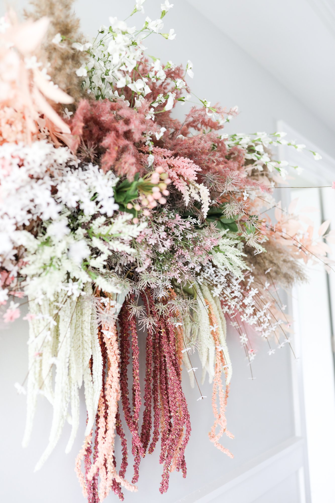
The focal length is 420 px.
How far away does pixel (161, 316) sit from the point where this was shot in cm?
81.4 cm

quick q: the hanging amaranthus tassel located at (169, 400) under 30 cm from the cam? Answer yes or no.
No

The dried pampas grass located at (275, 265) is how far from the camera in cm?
101.3 cm

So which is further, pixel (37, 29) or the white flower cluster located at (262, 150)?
The white flower cluster located at (262, 150)

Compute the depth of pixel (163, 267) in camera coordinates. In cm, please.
77.8 cm

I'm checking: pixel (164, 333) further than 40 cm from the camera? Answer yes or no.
Yes

